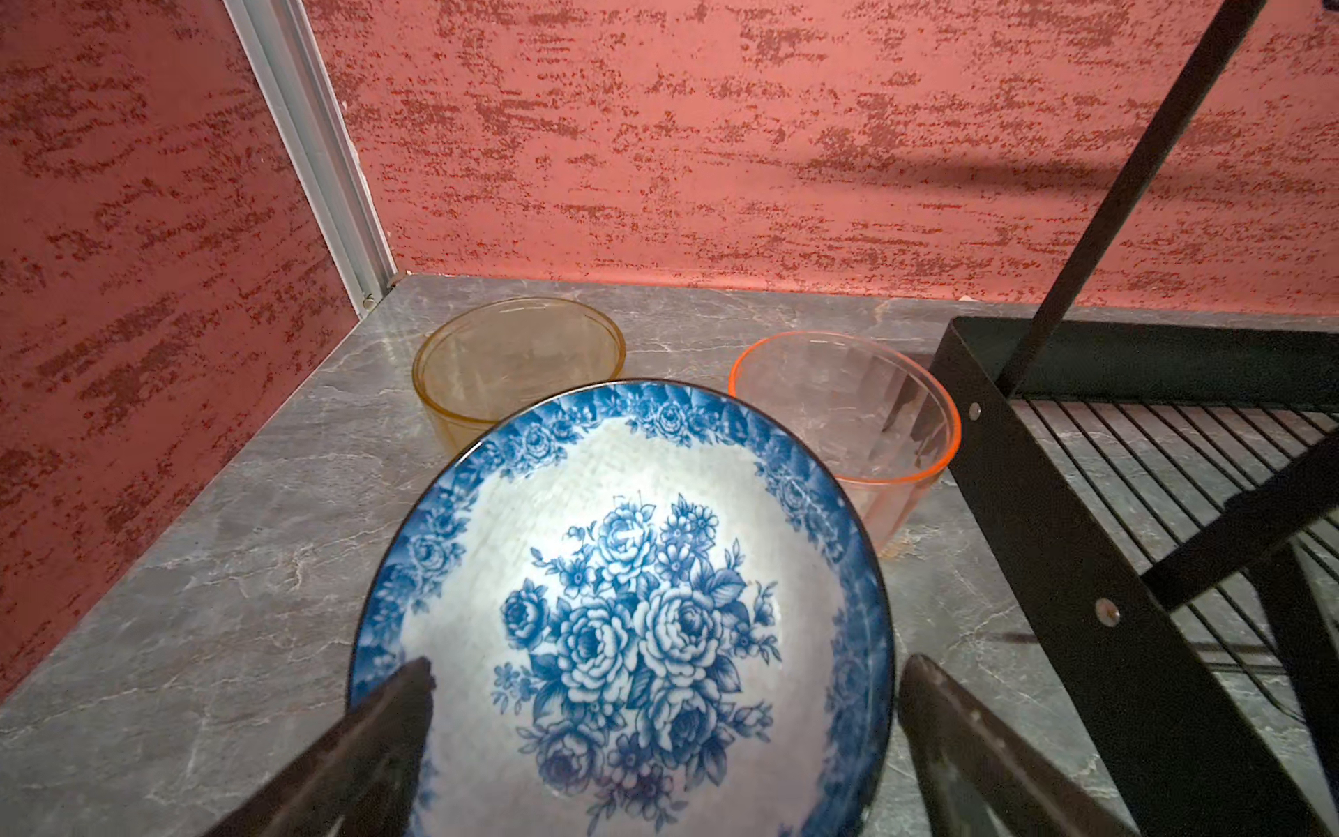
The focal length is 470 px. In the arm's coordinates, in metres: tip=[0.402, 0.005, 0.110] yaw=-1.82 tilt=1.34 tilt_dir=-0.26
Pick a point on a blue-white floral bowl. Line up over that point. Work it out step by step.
Blue-white floral bowl: pixel (630, 579)
Where the gripper would land: (652, 823)
Gap right in the picture ≈ -0.009 m
Gap up in the picture ≈ 0.043 m
Picture right, in the arm's axes = (cos(yaw), sin(yaw)) = (cos(-1.82), sin(-1.82)) = (-0.247, -0.969)
Picture up, in the arm's axes = (-sin(yaw), cos(yaw)) = (0.969, -0.247)
Move = gap right × picture right + gap up × picture up = -0.009 × (-0.247, -0.969) + 0.043 × (0.969, -0.247) = (0.044, -0.002) m
Goal = tip + move = (0.402, 0.005) + (0.044, -0.002) = (0.446, 0.003) m
Length of the move = √(0.044² + (-0.002)²) = 0.044 m
Lined up already (within 0.02 m)? 0.044 ≥ 0.02, so no
